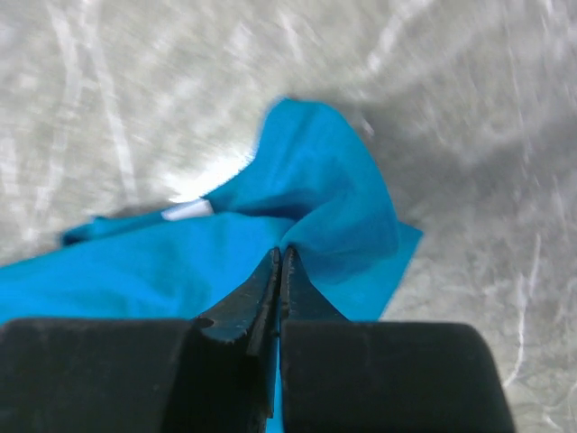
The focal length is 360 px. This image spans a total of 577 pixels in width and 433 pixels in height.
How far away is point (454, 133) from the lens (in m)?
0.17

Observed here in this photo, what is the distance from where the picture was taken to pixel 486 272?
0.601 ft

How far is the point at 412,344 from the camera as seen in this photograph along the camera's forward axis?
32 mm

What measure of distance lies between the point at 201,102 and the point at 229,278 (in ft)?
0.34

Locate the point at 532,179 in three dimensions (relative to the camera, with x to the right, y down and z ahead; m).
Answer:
(0.113, -0.017, 0.168)

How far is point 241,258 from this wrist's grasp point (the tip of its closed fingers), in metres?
0.06

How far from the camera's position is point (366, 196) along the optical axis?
0.17 metres

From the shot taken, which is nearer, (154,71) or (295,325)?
(295,325)

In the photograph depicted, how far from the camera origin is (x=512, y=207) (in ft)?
0.57

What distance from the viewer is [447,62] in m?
0.17

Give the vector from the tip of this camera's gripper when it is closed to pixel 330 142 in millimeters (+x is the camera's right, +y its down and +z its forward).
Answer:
(23, -55, 30)

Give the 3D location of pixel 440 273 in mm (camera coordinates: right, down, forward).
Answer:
(78, 32, 190)

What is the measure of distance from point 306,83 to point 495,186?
4.28 inches

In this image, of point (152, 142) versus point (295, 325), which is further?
point (152, 142)

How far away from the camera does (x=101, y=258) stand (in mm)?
225

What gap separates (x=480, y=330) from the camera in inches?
7.52

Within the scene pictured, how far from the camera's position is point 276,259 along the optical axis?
13.2 cm

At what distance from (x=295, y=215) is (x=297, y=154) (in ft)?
0.11

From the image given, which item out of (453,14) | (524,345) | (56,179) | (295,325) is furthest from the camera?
(56,179)

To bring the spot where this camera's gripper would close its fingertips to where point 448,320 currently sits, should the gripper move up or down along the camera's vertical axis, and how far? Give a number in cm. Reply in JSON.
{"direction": "down", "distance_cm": 4.0}

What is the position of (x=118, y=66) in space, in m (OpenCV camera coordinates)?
(-0.108, -0.091, 0.213)

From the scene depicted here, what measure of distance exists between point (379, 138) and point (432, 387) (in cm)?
16.5

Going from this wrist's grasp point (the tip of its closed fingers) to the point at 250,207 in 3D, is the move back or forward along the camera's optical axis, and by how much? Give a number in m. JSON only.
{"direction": "forward", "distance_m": 0.056}

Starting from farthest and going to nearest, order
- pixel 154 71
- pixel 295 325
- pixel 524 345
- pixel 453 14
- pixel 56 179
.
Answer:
pixel 56 179 → pixel 154 71 → pixel 524 345 → pixel 453 14 → pixel 295 325

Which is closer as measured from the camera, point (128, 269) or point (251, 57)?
point (251, 57)

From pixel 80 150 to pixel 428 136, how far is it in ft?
0.72

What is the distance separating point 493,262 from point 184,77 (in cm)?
19.8
